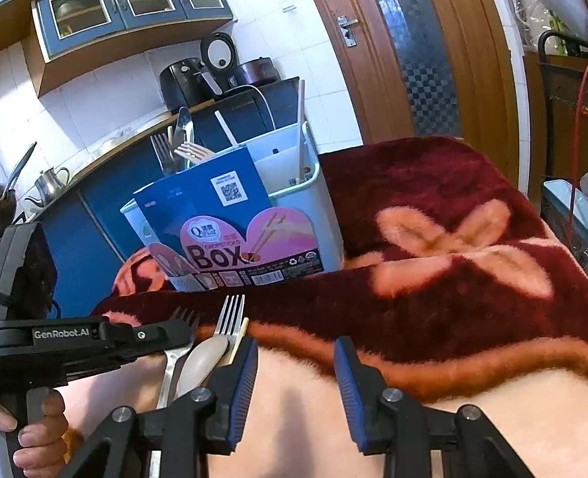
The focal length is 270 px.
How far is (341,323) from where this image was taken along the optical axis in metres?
0.169

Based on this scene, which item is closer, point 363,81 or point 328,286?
point 328,286

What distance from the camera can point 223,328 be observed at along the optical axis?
0.196 meters

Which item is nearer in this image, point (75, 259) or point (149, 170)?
point (75, 259)

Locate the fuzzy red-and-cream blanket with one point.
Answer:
(448,251)

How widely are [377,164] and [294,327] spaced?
0.929 feet

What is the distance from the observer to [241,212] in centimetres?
19.4

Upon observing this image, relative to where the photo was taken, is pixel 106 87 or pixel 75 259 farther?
pixel 106 87

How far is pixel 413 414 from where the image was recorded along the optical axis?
2.38 inches

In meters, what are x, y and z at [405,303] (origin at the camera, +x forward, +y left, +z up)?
(0.163, -0.073, -0.041)

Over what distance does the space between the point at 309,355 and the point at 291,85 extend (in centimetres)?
150.1

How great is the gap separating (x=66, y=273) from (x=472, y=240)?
0.830 meters

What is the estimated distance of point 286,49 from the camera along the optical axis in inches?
48.98

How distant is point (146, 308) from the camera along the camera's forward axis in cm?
26.3

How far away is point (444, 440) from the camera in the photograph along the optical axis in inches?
2.18

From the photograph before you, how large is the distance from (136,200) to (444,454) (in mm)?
262

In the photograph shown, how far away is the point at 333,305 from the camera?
7.24 inches

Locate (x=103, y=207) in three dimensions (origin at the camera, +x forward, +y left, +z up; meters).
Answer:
(0.618, 0.527, 0.107)

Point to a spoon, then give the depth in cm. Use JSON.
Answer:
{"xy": [201, 362], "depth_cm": 16.6}
